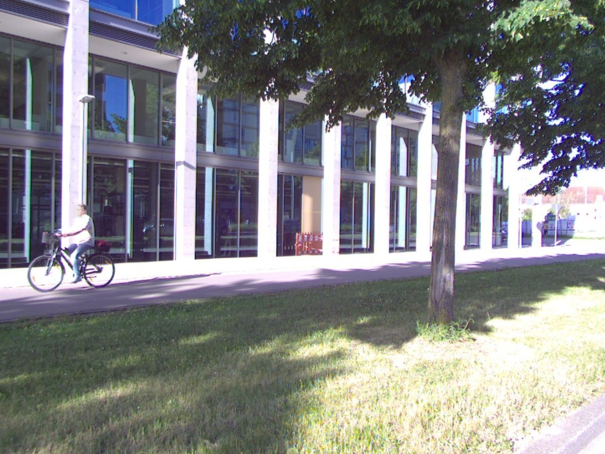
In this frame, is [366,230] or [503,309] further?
[366,230]

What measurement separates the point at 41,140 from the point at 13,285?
619cm

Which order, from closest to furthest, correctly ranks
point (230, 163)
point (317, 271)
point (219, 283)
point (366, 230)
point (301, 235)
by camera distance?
point (219, 283) → point (317, 271) → point (230, 163) → point (301, 235) → point (366, 230)

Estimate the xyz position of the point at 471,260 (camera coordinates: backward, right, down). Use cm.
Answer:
(-2086, 672, 128)

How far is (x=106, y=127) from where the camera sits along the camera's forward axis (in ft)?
126

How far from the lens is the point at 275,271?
1394cm

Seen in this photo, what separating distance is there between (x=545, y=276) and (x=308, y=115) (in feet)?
31.9

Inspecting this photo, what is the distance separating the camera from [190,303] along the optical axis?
28.9 ft

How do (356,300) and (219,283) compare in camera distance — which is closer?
(356,300)

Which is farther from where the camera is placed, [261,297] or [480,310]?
[261,297]

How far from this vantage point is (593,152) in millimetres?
15961

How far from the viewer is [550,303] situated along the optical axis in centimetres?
951

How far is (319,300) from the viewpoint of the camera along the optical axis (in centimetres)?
921

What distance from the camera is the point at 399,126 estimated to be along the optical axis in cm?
2875

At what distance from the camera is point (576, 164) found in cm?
1476

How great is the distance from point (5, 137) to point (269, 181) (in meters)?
8.99

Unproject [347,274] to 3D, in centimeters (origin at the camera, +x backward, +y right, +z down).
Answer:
(-1403, 122, 126)

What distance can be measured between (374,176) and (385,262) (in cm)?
910

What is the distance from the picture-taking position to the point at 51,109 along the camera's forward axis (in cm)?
1470

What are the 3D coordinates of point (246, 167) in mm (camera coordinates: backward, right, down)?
(-20472, -2328, -2361)

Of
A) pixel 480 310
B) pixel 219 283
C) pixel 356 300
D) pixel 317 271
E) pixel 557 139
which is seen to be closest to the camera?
pixel 480 310

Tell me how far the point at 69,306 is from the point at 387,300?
18.4 ft

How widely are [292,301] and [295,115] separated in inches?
126
